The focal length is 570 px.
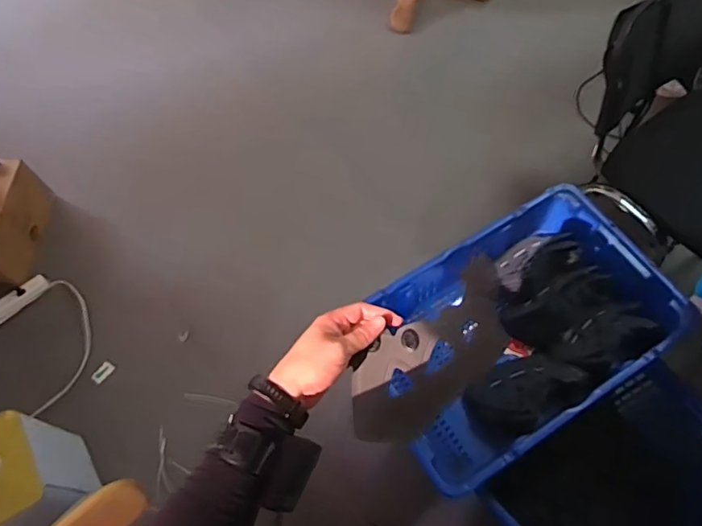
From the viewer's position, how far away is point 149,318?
6.252ft

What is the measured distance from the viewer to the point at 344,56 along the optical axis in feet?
7.720

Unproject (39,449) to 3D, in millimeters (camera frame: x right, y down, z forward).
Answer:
(-865, 521, 1575)

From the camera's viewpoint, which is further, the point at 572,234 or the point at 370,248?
the point at 370,248

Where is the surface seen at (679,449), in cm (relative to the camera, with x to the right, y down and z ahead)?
(83.4, 47.6, 143.5)

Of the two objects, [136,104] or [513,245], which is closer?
[513,245]

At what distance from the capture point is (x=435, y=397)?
0.620 meters

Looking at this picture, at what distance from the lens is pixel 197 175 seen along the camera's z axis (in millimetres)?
2207

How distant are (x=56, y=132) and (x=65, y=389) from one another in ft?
3.082

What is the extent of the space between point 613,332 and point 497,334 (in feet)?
2.688

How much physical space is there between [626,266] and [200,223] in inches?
57.46

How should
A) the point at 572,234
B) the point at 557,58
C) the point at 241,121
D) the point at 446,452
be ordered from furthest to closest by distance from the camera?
the point at 241,121 → the point at 557,58 → the point at 572,234 → the point at 446,452

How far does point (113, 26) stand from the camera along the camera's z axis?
211.3cm

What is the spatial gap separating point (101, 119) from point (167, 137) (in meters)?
0.238

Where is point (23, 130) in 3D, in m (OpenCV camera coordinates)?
(-1.176, -0.476, 2.036)

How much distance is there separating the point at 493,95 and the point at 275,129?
2.875 feet

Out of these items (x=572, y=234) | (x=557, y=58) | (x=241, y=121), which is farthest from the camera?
(x=241, y=121)

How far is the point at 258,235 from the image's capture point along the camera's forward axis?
2.211 metres

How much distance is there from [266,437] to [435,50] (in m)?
2.056

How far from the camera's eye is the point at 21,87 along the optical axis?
2.014 m

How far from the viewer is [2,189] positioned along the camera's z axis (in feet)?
6.080

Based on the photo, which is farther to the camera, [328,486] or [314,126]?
[314,126]

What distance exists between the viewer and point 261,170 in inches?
90.11
